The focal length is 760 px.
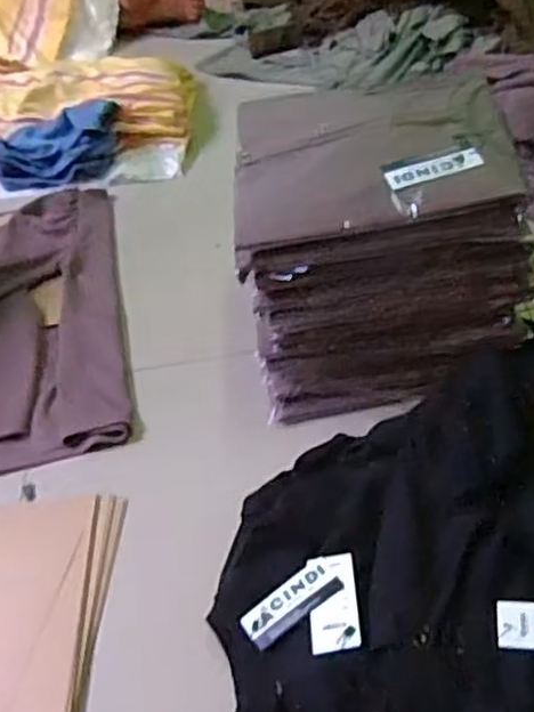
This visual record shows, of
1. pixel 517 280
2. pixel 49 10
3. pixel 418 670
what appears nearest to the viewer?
pixel 418 670

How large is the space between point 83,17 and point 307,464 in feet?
3.899

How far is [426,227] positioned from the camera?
711 mm

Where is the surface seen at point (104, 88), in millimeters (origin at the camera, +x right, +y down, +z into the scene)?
(-248, -416, 1294)

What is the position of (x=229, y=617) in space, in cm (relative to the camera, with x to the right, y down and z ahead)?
(-3.2, 23.1, 65.9)

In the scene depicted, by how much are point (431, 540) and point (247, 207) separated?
359 mm

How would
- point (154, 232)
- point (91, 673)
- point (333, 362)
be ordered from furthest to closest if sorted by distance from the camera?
1. point (154, 232)
2. point (333, 362)
3. point (91, 673)

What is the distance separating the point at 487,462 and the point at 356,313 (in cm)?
20.0

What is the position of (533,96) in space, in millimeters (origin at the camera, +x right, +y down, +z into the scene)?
(371, -356, 1054)

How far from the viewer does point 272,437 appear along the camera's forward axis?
0.831 m

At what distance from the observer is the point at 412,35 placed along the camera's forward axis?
4.377 feet

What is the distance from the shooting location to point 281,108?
2.829 feet

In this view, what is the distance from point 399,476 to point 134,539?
0.273 meters

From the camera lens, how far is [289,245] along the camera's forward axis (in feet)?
2.389

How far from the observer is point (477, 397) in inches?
28.63

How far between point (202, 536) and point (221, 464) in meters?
0.092

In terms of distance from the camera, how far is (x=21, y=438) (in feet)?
2.894

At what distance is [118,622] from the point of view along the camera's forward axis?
27.47 inches

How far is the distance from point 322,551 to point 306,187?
0.344 m

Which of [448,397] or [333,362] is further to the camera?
[333,362]

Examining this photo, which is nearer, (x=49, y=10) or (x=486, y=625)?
(x=486, y=625)

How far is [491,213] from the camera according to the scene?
0.700 meters
